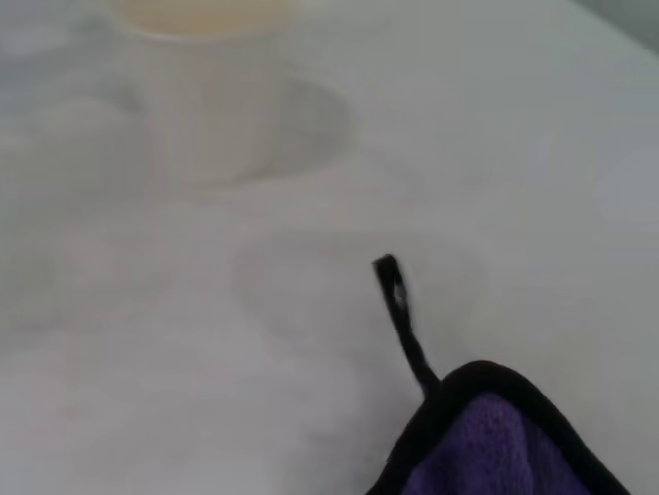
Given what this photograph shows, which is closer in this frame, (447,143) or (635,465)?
(635,465)

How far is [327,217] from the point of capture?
0.266 metres

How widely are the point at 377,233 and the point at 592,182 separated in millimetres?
104

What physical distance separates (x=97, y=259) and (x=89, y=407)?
65mm

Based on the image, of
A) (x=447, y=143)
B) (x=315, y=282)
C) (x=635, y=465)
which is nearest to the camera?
(x=635, y=465)

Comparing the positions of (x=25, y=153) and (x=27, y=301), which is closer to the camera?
(x=27, y=301)

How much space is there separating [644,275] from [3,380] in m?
0.243

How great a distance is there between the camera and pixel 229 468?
0.195m

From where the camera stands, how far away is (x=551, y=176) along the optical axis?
0.285 meters

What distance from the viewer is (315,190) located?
0.902 ft

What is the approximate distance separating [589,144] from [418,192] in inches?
3.54

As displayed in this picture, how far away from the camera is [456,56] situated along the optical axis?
334 mm

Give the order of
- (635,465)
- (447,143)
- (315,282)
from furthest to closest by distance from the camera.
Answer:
(447,143)
(315,282)
(635,465)

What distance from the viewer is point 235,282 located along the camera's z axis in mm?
244

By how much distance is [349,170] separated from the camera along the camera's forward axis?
28.3cm

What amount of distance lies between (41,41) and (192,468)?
0.245 meters

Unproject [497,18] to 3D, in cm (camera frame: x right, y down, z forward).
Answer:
(9.1, -13.1, 35.6)

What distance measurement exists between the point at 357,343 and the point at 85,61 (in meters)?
0.209

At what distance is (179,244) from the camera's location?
255 mm

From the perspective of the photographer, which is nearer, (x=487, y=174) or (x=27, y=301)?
(x=27, y=301)

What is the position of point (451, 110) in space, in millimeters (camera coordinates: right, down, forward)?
(57, -68, 308)

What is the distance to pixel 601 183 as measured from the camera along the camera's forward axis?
284 millimetres

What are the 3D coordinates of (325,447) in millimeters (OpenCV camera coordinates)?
(-3, 63, 201)
